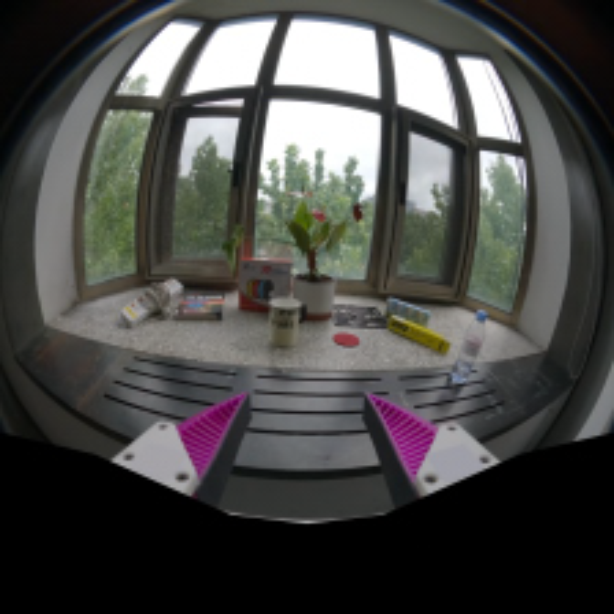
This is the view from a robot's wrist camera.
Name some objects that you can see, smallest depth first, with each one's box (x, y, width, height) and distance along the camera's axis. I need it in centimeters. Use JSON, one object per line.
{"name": "clear plastic water bottle", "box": [450, 310, 38, 74], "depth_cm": 51.8}
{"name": "white cup", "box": [269, 296, 35, 52], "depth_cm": 67.1}
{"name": "red coaster", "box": [334, 332, 25, 16], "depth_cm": 79.0}
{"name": "yellow box", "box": [386, 315, 64, 39], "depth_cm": 83.6}
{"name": "small flat box", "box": [173, 293, 52, 28], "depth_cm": 89.7}
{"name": "red and white box", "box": [238, 258, 55, 54], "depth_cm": 93.2}
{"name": "potted plant", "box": [285, 200, 77, 121], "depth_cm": 102.8}

